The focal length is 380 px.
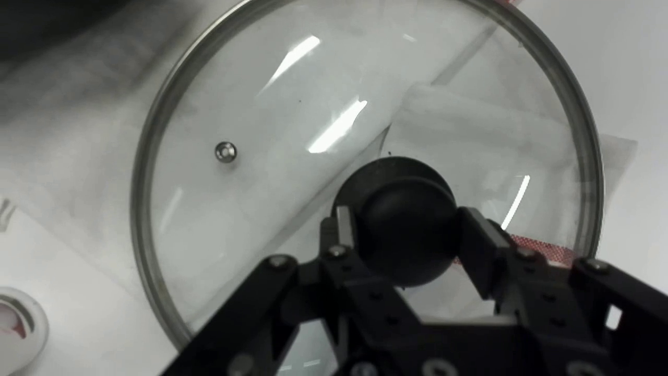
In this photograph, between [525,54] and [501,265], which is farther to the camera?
[525,54]

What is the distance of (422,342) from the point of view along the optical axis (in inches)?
3.14

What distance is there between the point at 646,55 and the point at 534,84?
0.078 m

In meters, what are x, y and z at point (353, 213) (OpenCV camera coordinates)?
(0.008, 0.010, 0.161)

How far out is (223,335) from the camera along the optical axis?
8.9 cm

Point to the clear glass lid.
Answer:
(250,220)

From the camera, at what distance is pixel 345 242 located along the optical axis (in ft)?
0.446

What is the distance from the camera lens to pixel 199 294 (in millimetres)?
207

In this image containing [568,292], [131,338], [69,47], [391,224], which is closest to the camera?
[568,292]

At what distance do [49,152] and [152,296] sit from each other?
0.087 metres

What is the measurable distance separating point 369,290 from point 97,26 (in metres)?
0.181

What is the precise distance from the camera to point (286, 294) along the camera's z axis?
107 mm

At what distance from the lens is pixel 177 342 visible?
0.650ft

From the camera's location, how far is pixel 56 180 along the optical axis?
0.624 feet

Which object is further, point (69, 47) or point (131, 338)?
point (131, 338)

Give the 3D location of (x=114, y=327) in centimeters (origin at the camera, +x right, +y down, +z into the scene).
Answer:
(-11.8, 7.4, 20.5)

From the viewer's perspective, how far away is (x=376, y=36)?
0.206m

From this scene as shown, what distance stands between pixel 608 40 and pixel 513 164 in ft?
0.309
